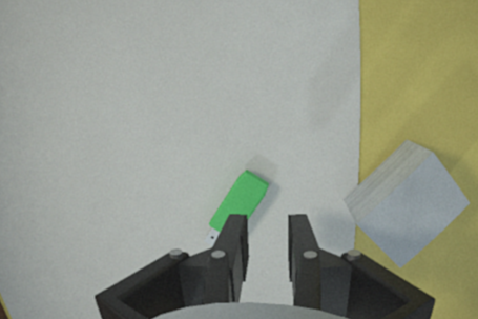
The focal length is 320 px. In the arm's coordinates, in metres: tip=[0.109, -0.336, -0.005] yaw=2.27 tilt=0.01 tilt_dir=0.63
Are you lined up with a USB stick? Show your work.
USB stick: at (237, 201)
Where the gripper would land: (270, 203)
Offset right in the image ~ -0.018 m
Offset up in the image ~ 0.005 m
Image right, in the arm's axes = (cos(yaw), sin(yaw)) = (cos(2.27), sin(2.27)) = (-0.644, 0.765)
Image up, in the arm's axes = (-sin(yaw), cos(yaw)) = (-0.765, -0.644)
Move = offset right * image right + offset up * image up = -0.018 * (-0.644, 0.765) + 0.005 * (-0.765, -0.644) = (0.008, -0.017) m
New position = tip + move = (0.109, -0.336) + (0.008, -0.017) = (0.117, -0.353) m
Distance to move = sqrt(0.008**2 + (-0.017)**2) = 0.019 m
Lined up (within 0.02 m)? 0.019 < 0.02, so yes
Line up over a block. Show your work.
Block: at (406, 202)
Where the gripper would land: (270, 203)
Offset right in the image ~ 0.069 m
Offset up in the image ~ 0.012 m
Image right, in the arm's axes = (cos(yaw), sin(yaw)) = (cos(2.27), sin(2.27)) = (-0.644, 0.765)
Image up, in the arm's axes = (-sin(yaw), cos(yaw)) = (-0.765, -0.644)
Move = offset right * image right + offset up * image up = 0.069 * (-0.644, 0.765) + 0.012 * (-0.765, -0.644) = (-0.054, 0.045) m
New position = tip + move = (0.109, -0.336) + (-0.054, 0.045) = (0.055, -0.291) m
Distance to move = sqrt((-0.054)**2 + 0.045**2) = 0.070 m
Lined up to begin with (within 0.02 m)? 0.070 >= 0.02, so no
